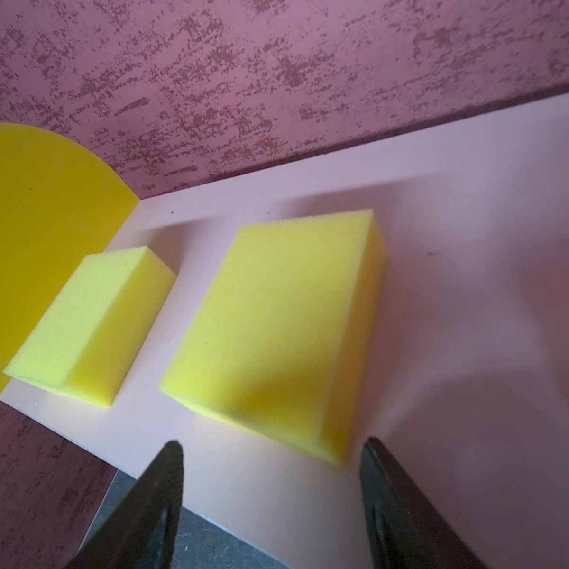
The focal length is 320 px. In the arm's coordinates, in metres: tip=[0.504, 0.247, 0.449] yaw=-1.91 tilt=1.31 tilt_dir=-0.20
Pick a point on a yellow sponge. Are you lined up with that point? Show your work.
Yellow sponge: pixel (268, 364)
Where the gripper would land, going straight down: (295, 481)
Offset right in the picture ≈ 0.004 m
Offset up in the picture ≈ 0.027 m
Picture right, in the arm's axes = (cos(yaw), sin(yaw)) = (cos(-1.91), sin(-1.91)) = (-0.333, -0.943)
Picture up, in the arm's axes = (-sin(yaw), cos(yaw)) = (0.943, -0.333)
Move = offset right × picture right + offset up × picture up = 0.004 × (-0.333, -0.943) + 0.027 × (0.943, -0.333) = (0.024, -0.013) m
New position = tip + move = (0.504, 0.247) + (0.024, -0.013) = (0.528, 0.234) m
Distance to move = √(0.024² + (-0.013)²) = 0.027 m
Lined up (within 0.02 m)? 0.027 ≥ 0.02, so no
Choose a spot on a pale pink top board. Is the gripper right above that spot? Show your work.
Pale pink top board: pixel (498, 194)
Where the gripper would land, going straight down: (295, 481)
Offset right in the picture ≈ 0.103 m
Offset up in the picture ≈ 0.086 m
Picture right, in the arm's axes = (cos(yaw), sin(yaw)) = (cos(-1.91), sin(-1.91)) = (-0.333, -0.943)
Picture up, in the arm's axes = (-sin(yaw), cos(yaw)) = (0.943, -0.333)
Move = offset right × picture right + offset up × picture up = 0.103 × (-0.333, -0.943) + 0.086 × (0.943, -0.333) = (0.047, -0.126) m
New position = tip + move = (0.504, 0.247) + (0.047, -0.126) = (0.551, 0.121) m
Distance to move = √(0.047² + (-0.126)²) = 0.134 m
Lined up (within 0.02 m)? 0.134 ≥ 0.02, so no
